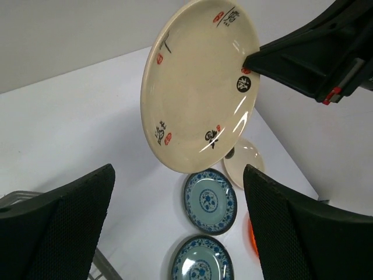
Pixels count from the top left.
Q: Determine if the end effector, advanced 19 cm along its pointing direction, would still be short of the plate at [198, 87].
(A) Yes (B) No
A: B
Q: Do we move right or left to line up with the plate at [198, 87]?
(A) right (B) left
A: A
